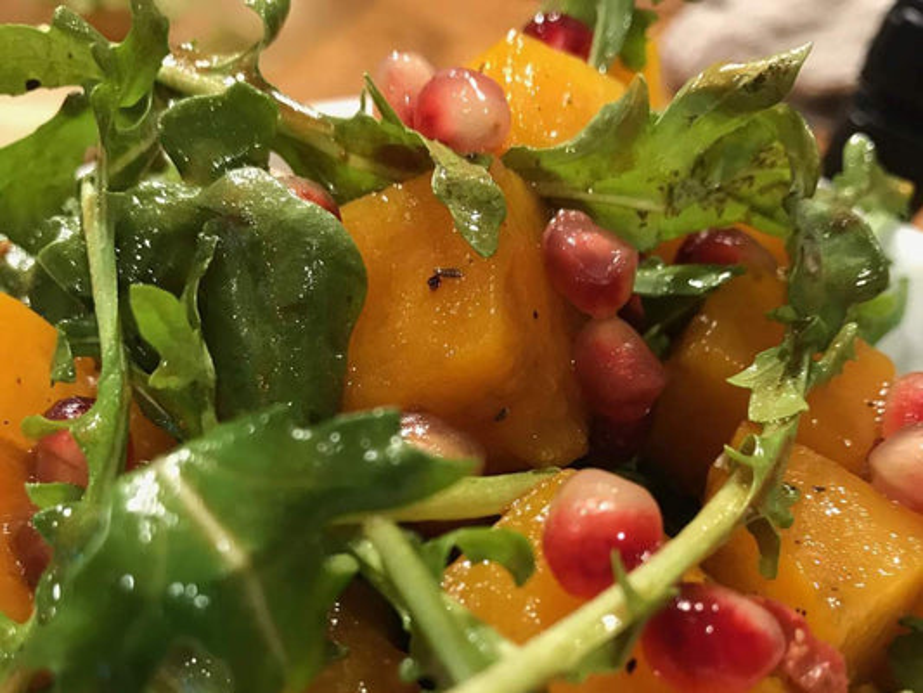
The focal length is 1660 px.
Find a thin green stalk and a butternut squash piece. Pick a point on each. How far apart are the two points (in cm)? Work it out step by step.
Thin green stalk: pixel (113, 357), depth ≈ 13.5 cm
Butternut squash piece: pixel (464, 326), depth ≈ 13.9 cm
Offset in the image plane ≈ 2.9 cm
Depth offset = 13.9 − 13.5 = 0.4 cm
Total distance = √(offset in the image plane² + depth offset²) = √(2.9² + 0.4²) = 2.9 cm
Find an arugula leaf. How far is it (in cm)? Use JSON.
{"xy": [684, 156], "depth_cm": 15.3}
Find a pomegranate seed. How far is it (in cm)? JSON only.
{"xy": [600, 531], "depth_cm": 12.2}
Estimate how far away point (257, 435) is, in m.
0.115
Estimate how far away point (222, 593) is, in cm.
11.2
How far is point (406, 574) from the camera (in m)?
0.118
